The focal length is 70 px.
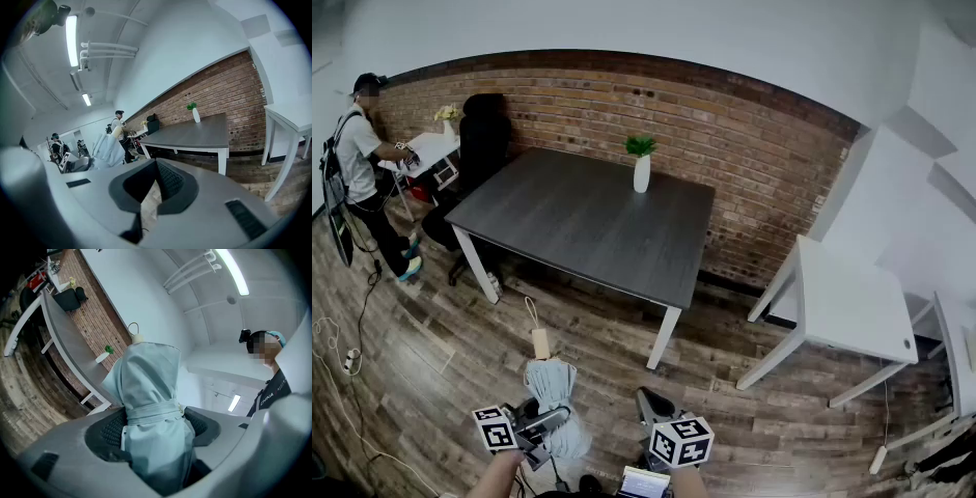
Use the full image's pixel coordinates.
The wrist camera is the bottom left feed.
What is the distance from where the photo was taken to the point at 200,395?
2.764 m

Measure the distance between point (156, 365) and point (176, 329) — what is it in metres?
1.866

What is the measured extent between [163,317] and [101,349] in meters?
1.354

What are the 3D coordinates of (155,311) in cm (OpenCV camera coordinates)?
(-1.0, -121.1, 121.4)

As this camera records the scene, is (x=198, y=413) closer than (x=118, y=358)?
Yes

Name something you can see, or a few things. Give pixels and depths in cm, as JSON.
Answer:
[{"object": "umbrella", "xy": [151, 395], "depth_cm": 9.0}]

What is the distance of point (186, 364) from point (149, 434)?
179.8 cm

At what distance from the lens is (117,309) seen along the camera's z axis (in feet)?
2.852

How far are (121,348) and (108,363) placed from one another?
33.4 cm

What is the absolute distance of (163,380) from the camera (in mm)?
96

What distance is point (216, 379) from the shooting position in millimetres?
2203

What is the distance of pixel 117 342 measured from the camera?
110.9 cm

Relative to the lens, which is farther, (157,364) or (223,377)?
(223,377)

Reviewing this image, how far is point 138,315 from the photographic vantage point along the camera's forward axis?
1066 mm

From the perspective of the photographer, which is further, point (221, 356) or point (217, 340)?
point (217, 340)

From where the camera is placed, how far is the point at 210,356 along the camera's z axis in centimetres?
147.4

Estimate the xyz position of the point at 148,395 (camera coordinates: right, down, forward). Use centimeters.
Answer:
(-1.0, 3.0, 8.9)

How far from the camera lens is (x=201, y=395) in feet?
9.680
